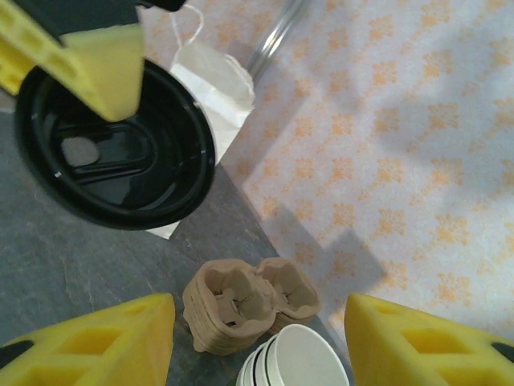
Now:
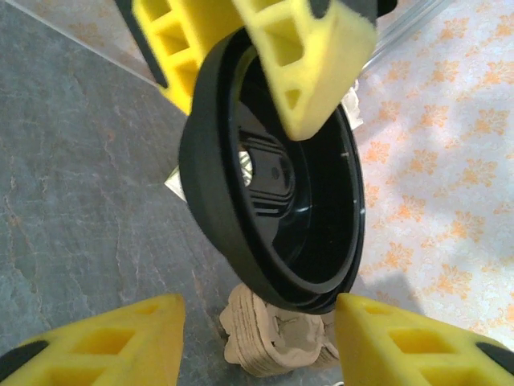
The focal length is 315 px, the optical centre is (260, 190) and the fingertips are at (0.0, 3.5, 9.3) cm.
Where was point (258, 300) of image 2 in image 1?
[204, 288]
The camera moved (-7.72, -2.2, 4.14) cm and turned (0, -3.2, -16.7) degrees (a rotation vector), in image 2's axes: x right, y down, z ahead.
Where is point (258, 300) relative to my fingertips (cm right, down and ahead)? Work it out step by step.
Same point in image 1: (204, 288)
Lens distortion: small
Corrected for the turn = (204, 288) rotated by (0, 3.2, 16.7) degrees = (196, 269)
Disparity in x = 196 − 258 = -62 px
Pixels from centre = 196 − 260 = -64 px
Depth = (focal length × move right − pixels from centre × move ahead) / disparity = (315 × (-7.72) − (-64) × 4.14) / (-62) = (-2431.8 − (-264.96)) / (-62) = -2166.84 / (-62) = 34.9 cm
Right of the camera = (x − centre x) × depth / focal length = (258 − 260) × 34.9 / 315 = -0.2 cm
Down from the camera = (y − centre y) × depth / focal length = (300 − 190) × 34.9 / 315 = 12.2 cm
Offset = (right, down, depth) − fingertips = (-0.2, 12.2, 34.9) − (0.0, 3.5, 9.3) = (-0.2, 8.7, 25.6) cm
Between the fingers? no
